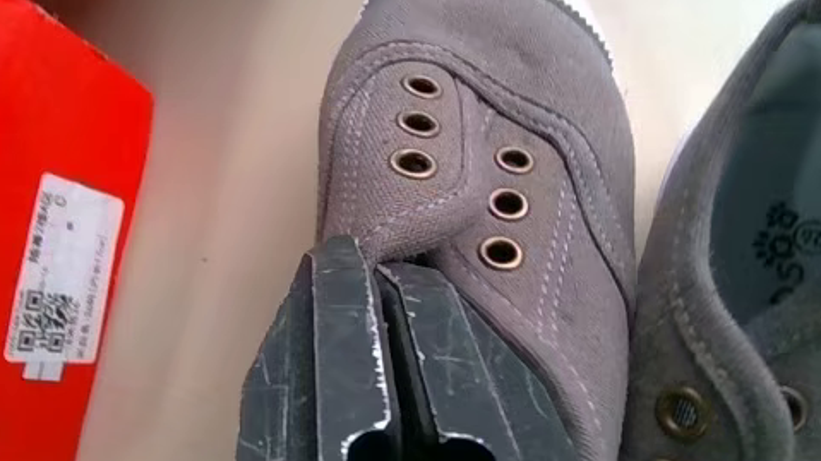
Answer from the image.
what is distance of the white label at (62, 287) to the camera It's about 19 centimetres away.
How far does the white label at (62, 287) extend at its longest? 5 centimetres end to end.
